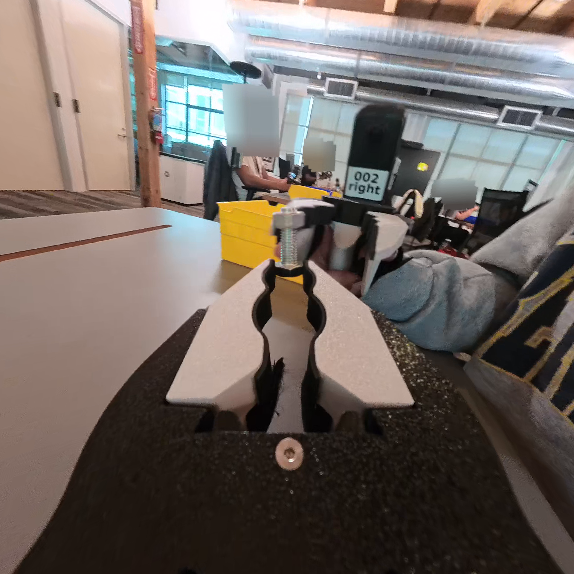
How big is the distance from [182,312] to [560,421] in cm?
35.7

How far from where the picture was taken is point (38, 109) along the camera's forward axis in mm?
2983

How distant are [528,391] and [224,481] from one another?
0.29m

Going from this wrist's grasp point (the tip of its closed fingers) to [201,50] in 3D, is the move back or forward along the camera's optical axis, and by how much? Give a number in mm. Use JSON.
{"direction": "forward", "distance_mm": 3993}

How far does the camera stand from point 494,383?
0.818 feet

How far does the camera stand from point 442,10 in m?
3.47

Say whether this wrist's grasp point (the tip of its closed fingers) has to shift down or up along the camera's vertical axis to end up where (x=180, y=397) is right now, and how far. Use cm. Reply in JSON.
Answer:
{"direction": "down", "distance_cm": 4.5}

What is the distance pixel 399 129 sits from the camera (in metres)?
0.21

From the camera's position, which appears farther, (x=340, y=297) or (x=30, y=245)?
(x=30, y=245)

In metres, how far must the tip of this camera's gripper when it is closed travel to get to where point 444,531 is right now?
0.13

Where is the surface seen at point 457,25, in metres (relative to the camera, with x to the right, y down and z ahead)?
(2.289, -3.509, 3.232)

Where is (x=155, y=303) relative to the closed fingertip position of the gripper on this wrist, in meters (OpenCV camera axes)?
(-0.158, 0.035, 0.137)

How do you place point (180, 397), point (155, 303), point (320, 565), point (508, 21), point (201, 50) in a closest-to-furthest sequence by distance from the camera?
1. point (320, 565)
2. point (180, 397)
3. point (155, 303)
4. point (508, 21)
5. point (201, 50)

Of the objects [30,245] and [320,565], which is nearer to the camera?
[320,565]

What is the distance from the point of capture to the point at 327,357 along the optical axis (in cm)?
7.5

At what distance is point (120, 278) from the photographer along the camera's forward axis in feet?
1.06

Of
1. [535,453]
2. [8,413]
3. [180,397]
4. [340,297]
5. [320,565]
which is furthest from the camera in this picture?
[535,453]

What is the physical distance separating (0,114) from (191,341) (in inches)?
178.58

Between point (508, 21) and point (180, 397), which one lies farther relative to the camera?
point (508, 21)

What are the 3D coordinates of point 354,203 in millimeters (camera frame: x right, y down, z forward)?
(61, -76, 219)

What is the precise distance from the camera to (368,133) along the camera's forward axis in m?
0.22

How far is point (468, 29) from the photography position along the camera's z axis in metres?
3.21

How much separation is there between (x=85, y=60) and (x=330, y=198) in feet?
16.82

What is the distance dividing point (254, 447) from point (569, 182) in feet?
25.72

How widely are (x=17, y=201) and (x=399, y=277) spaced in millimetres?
3946

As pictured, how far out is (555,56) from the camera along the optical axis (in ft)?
10.29

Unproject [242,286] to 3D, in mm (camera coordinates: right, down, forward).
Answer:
(-20, 0, 108)
